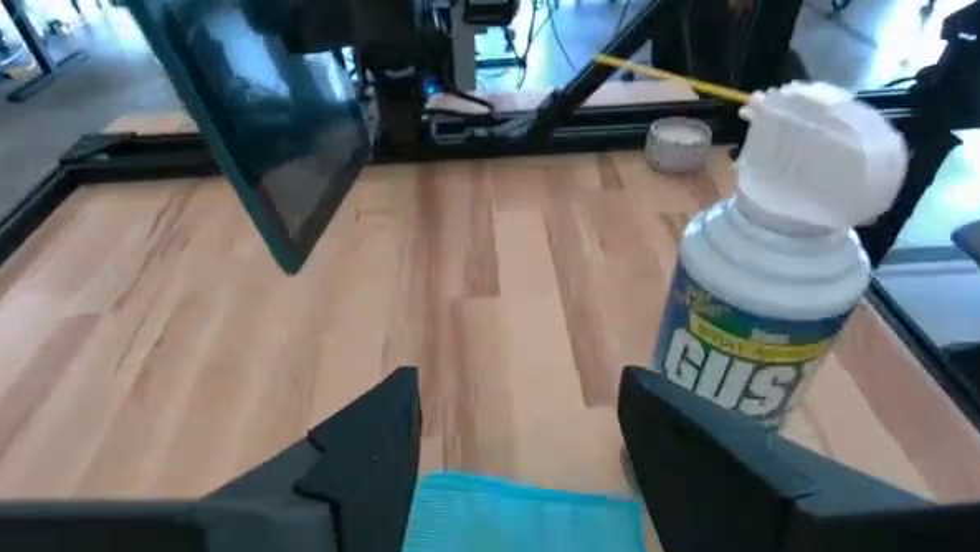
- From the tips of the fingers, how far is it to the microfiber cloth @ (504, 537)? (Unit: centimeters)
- about 19.0 centimeters
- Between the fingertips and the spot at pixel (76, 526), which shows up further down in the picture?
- the spot at pixel (76, 526)
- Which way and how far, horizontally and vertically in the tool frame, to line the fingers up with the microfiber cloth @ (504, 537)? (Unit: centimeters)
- 0.3 centimeters to the right / 15.0 centimeters down
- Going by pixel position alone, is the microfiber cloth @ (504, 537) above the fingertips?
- no
